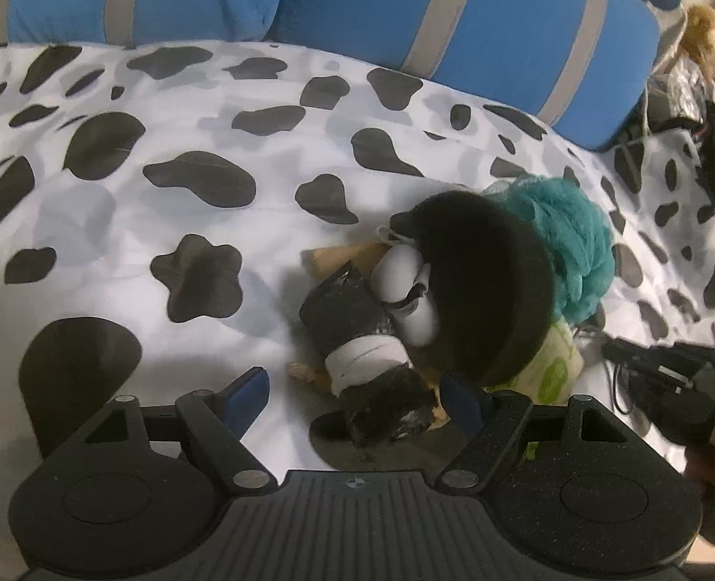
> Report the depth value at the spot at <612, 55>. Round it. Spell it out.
Fourteen inches.
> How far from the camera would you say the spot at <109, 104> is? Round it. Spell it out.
Ten inches.
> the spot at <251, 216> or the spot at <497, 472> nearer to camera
The spot at <497, 472>.
